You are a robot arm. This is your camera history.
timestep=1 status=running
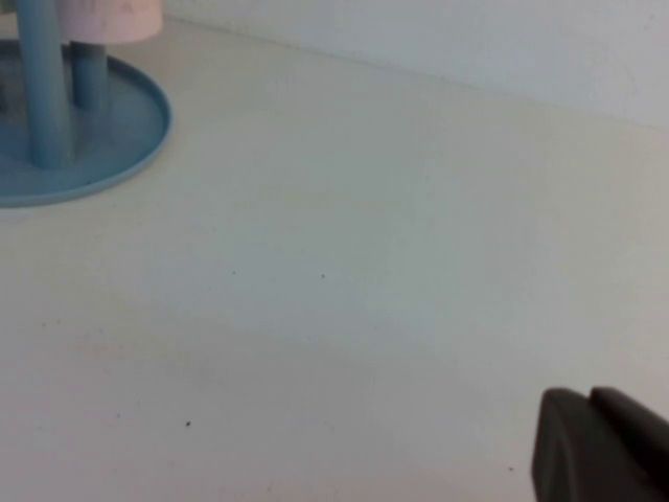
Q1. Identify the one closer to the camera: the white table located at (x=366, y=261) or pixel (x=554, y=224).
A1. The white table located at (x=366, y=261) is closer to the camera.

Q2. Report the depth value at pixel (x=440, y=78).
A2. The depth is 23.6 inches.

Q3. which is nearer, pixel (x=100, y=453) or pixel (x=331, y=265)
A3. Closer: pixel (x=100, y=453)

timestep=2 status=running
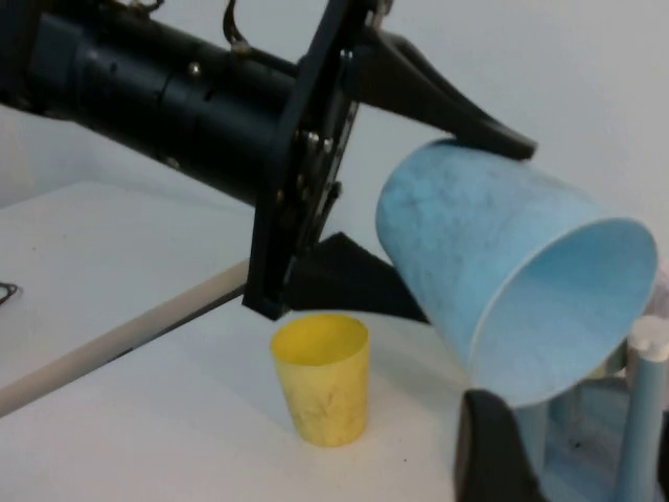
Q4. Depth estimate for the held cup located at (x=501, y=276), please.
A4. Approximately 7.5 inches.

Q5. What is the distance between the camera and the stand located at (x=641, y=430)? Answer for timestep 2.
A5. The stand located at (x=641, y=430) sits about 15.2 inches away.

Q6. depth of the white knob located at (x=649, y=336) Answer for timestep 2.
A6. Around 13.9 inches.

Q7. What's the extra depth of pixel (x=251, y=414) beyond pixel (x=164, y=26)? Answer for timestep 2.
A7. Close to 10.7 inches.

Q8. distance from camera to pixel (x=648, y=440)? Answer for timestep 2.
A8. 15.3 inches.

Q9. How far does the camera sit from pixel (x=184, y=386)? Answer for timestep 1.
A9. Roughly 11.3 inches.

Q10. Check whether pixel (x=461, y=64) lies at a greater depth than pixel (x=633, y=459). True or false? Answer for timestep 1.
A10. True.

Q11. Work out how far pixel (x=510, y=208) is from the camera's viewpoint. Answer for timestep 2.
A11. It's 8.0 inches away.

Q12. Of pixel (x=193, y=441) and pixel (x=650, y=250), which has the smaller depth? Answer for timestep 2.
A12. Pixel (x=650, y=250), I think.

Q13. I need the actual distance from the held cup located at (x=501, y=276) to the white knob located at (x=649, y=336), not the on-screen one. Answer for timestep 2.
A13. I'd say 8.2 inches.

